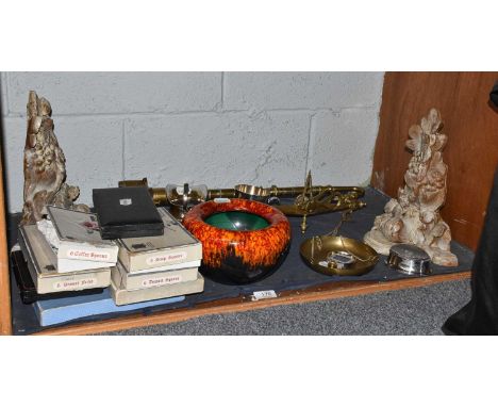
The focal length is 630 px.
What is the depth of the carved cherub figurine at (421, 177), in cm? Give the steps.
Endpoints: (433, 108), (446, 267)
Actual size ≈ 33.0 cm
Size in the image = sqrt((446 - 433)^2 + (267 - 108)^2) = 160 px
Depth = focal length * actual size / size in the image = 630 * 33.0 / 160 = 129.9 cm
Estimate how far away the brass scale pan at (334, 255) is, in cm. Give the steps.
Endpoints: (299, 255), (378, 255)
Actual size ≈ 16.0 cm
Size in the image = 378 - 299 = 79 px
Depth = focal length * actual size / size in the image = 630 * 16.0 / 79 = 127.6 cm
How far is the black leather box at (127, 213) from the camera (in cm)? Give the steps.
Endpoints: (94, 213), (159, 213)
Actual size ≈ 11.1 cm
Size in the image = 159 - 94 = 65 px
Depth = focal length * actual size / size in the image = 630 * 11.1 / 65 = 107.6 cm
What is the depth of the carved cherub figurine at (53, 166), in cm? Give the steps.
Endpoints: (31, 90), (59, 207)
Actual size ≈ 22.6 cm
Size in the image = sqrt((59 - 31)^2 + (207 - 90)^2) = 120 px
Depth = focal length * actual size / size in the image = 630 * 22.6 / 120 = 118.7 cm
